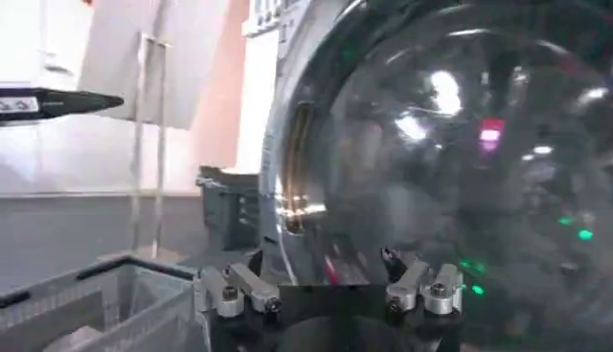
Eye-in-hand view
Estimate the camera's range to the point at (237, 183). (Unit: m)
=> The estimated depth of the point at (237, 183) from the camera is 1.53 m.
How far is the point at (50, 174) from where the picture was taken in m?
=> From the lens, the point at (50, 174) is about 2.66 m away.
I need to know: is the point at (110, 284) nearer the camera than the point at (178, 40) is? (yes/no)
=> yes
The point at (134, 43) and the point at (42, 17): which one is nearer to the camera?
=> Comparing the point at (134, 43) with the point at (42, 17), the nearer to the camera is the point at (134, 43).
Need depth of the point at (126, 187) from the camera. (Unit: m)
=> From the look of it, the point at (126, 187) is 3.06 m from the camera.
